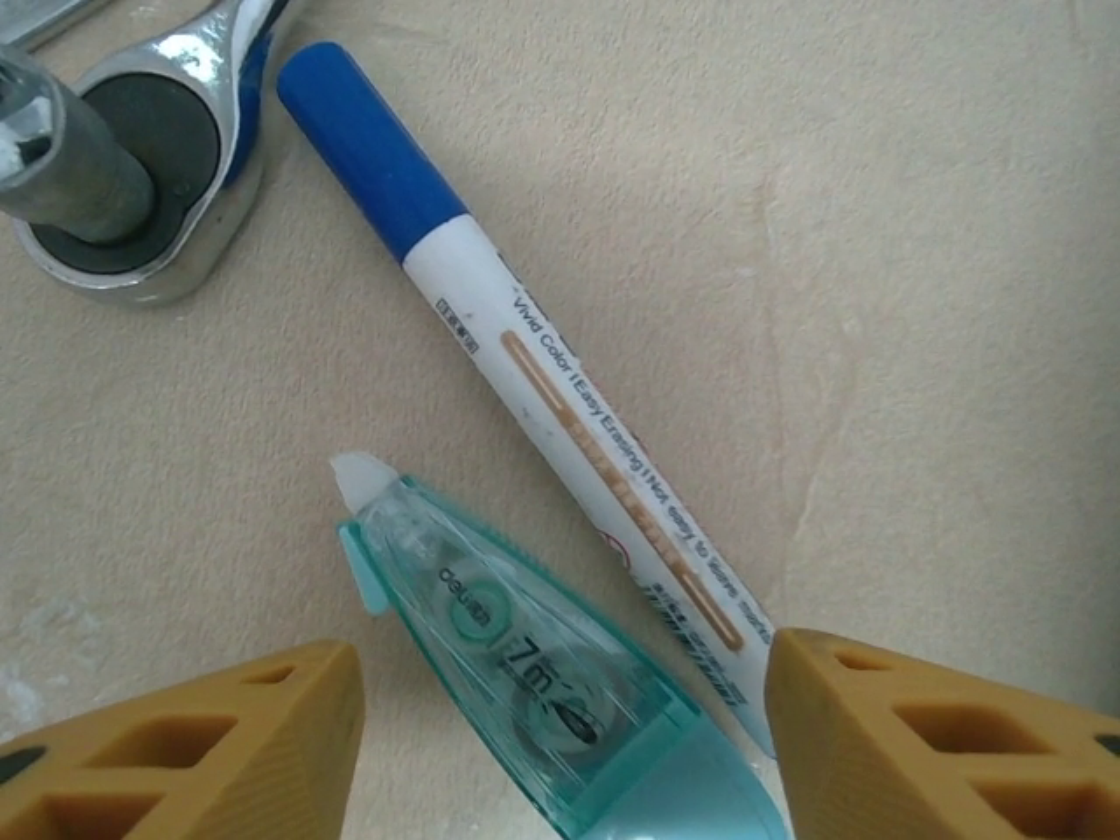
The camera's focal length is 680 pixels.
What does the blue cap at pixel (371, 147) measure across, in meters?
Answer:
roughly 0.013 meters
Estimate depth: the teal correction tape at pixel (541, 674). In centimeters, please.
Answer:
roughly 9.7 centimeters
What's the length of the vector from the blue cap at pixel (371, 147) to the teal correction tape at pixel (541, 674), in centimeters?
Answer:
roughly 8.1 centimeters
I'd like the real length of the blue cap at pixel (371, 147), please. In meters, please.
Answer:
roughly 0.035 meters
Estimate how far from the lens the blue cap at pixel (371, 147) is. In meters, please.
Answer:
roughly 0.102 meters
